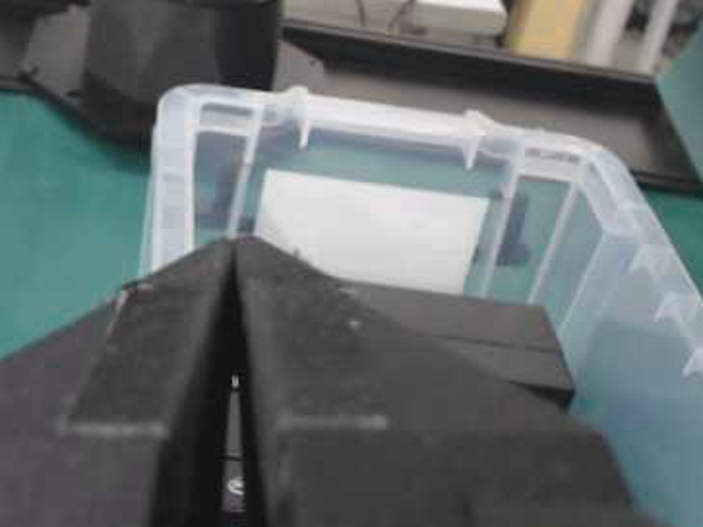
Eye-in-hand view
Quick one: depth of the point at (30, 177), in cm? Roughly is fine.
About 70 centimeters.
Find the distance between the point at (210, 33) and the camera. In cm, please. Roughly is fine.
About 73 centimeters.
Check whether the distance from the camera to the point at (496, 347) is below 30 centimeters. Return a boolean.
False
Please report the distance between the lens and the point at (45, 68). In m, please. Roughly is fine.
About 0.76 meters.
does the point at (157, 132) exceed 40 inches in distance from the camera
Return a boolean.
False
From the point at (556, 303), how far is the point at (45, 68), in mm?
About 383 millimeters.
